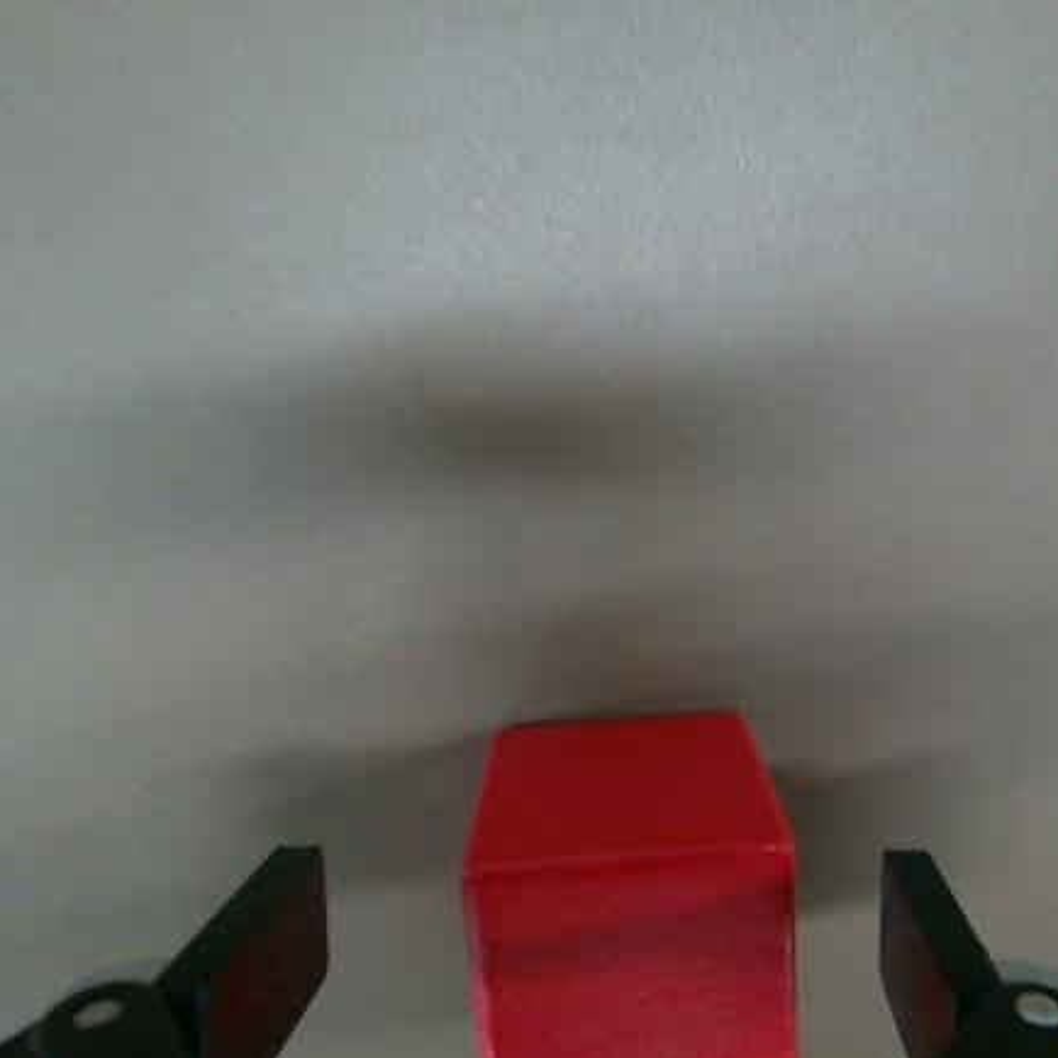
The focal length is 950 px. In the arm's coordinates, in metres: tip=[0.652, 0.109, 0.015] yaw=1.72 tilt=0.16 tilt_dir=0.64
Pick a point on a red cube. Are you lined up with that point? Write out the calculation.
Red cube: at (627, 893)
Spot straight below the gripper: (606, 872)
Gap right in the image: about 0.004 m
Gap up in the image: about 0.014 m, ignoring height (the point only appears below the landing spot because of the viewpoint)
Image right, in the arm's axes = (cos(yaw), sin(yaw)) = (cos(1.72), sin(1.72)) = (-0.149, 0.989)
Image up, in the arm's axes = (-sin(yaw), cos(yaw)) = (-0.989, -0.149)
Move = gap right * image right + gap up * image up = 0.004 * (-0.149, 0.989) + 0.014 * (-0.989, -0.149) = (-0.014, 0.002) m
Goal = tip + move = (0.652, 0.109) + (-0.014, 0.002) = (0.638, 0.111) m
Length of the move = sqrt((-0.014)^2 + 0.002^2) = 0.014 m
Lined up (within 0.02 m)? 0.014 < 0.02, so yes
